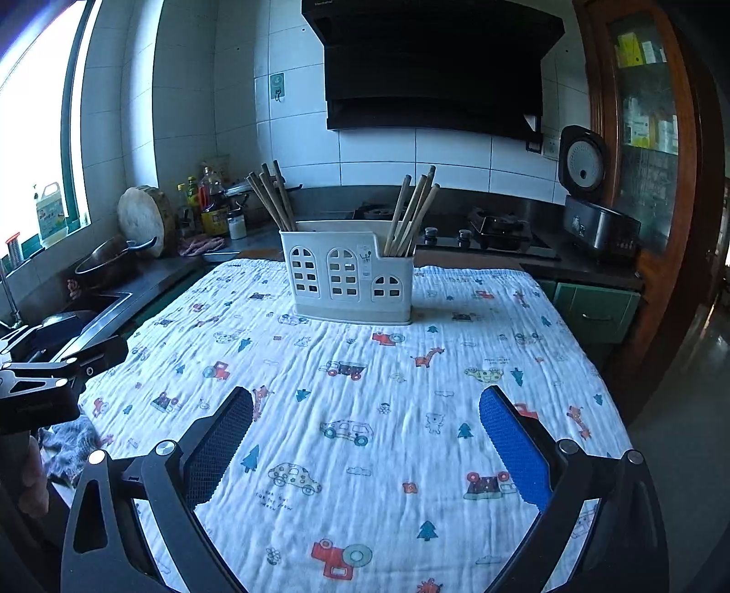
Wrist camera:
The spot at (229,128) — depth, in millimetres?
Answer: I'd estimate 1057 mm.
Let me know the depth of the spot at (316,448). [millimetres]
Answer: Roughly 243 mm.
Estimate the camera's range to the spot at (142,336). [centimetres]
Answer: I'd estimate 39.9 cm.
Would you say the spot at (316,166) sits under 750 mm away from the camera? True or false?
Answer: false
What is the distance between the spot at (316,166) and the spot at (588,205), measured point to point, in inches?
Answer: Around 43.9 in, point to point.
